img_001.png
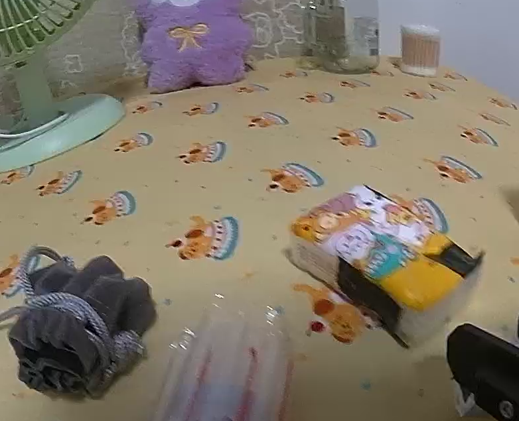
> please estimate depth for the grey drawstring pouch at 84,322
0.123 m
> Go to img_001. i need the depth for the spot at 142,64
0.570 m
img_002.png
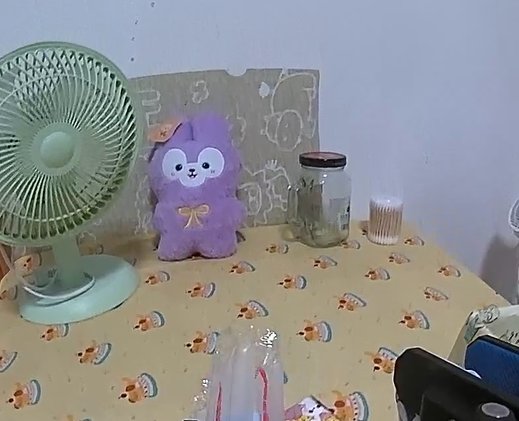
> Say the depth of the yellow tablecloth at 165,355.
0.379 m
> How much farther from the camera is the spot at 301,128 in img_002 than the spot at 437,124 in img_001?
0.356 m
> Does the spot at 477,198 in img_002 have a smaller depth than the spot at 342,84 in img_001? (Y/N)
N
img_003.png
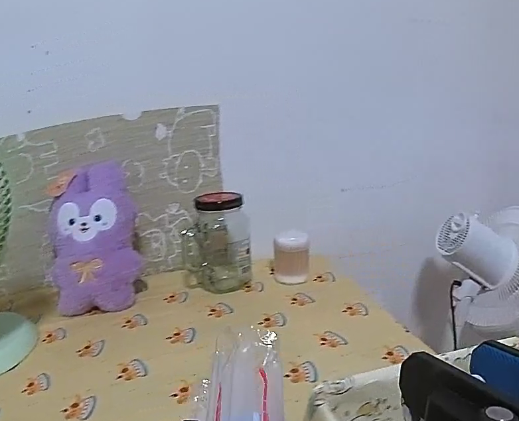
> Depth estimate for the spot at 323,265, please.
0.698 m
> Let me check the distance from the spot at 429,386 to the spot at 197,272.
0.531 m
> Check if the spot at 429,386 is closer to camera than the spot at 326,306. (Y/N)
Y
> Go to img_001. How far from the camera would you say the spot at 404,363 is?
0.138 m
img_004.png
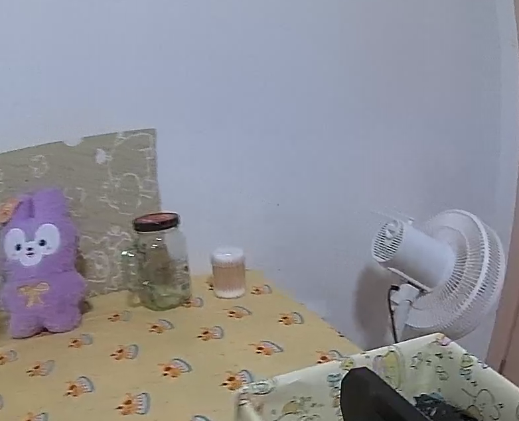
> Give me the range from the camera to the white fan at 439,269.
0.761 m
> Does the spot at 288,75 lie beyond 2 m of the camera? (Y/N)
N
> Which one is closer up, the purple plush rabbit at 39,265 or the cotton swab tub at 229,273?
the purple plush rabbit
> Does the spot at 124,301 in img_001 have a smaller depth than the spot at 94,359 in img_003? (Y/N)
Y
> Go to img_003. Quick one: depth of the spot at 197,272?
0.614 m
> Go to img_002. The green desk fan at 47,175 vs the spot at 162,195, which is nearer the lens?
the green desk fan at 47,175
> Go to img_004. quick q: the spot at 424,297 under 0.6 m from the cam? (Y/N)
N
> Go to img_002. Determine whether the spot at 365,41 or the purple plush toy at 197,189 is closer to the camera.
the purple plush toy at 197,189
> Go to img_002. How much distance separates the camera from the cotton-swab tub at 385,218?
0.644 m
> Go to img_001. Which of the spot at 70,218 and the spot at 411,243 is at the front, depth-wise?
the spot at 411,243
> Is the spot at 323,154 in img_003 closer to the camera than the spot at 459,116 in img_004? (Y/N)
Y
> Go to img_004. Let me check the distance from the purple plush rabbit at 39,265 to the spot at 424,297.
0.715 m
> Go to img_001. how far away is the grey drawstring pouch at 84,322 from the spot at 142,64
0.530 m
